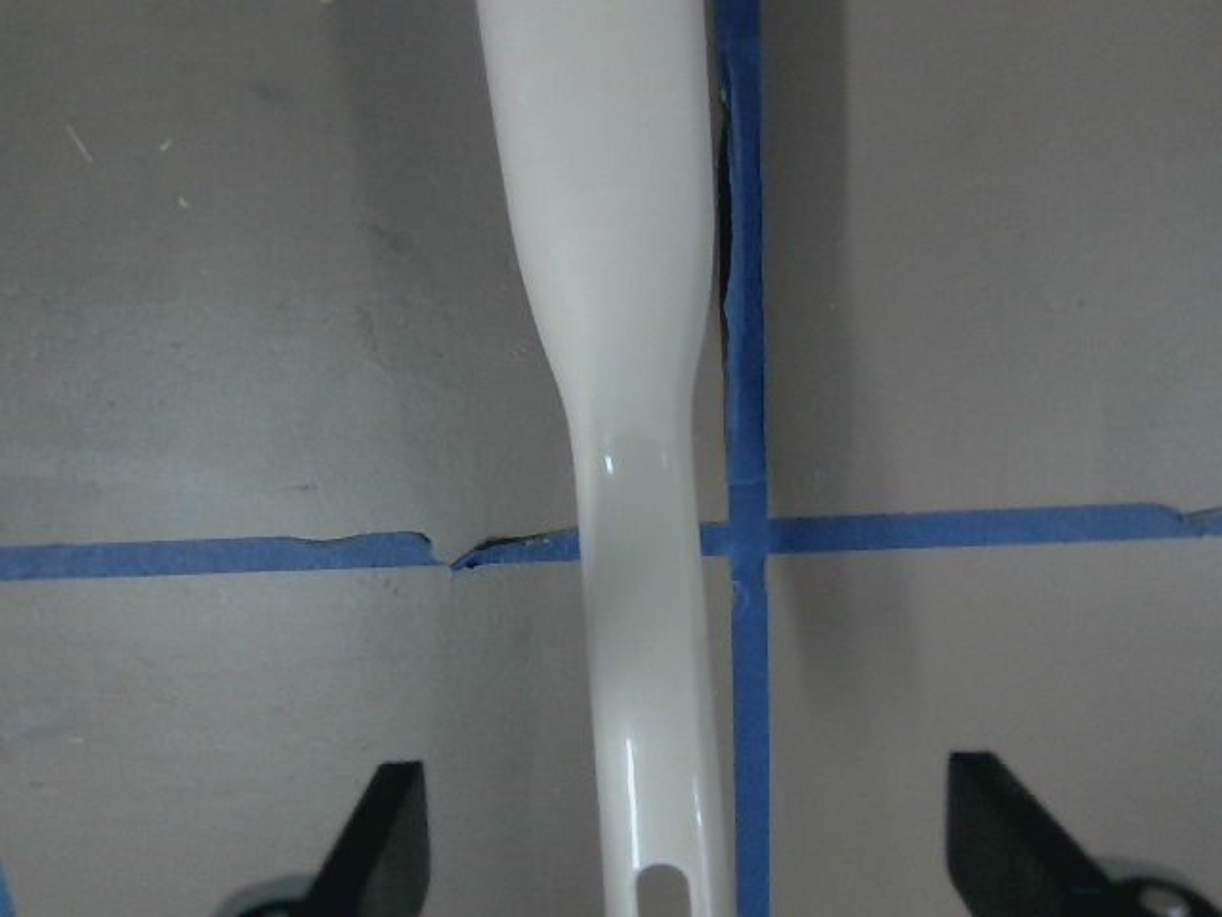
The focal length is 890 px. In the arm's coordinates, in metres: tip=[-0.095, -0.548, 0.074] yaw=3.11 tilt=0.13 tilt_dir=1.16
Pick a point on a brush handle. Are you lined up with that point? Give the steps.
Brush handle: pixel (596, 81)
Where the gripper would land: (680, 769)
Gap right in the image ≈ -0.014 m
Gap up in the image ≈ 0.123 m
Image right, in the arm's axes = (cos(yaw), sin(yaw)) = (cos(3.11), sin(3.11)) = (-1.000, 0.032)
Image up, in the arm's axes = (-sin(yaw), cos(yaw)) = (-0.032, -1.000)
Move = gap right × image right + gap up × image up = -0.014 × (-1.000, 0.032) + 0.123 × (-0.032, -1.000) = (0.010, -0.123) m
Goal = tip + move = (-0.095, -0.548) + (0.010, -0.123) = (-0.085, -0.671) m
Distance to move = √(0.010² + (-0.123)²) = 0.123 m
Lined up (within 0.02 m)? 0.123 ≥ 0.02, so no
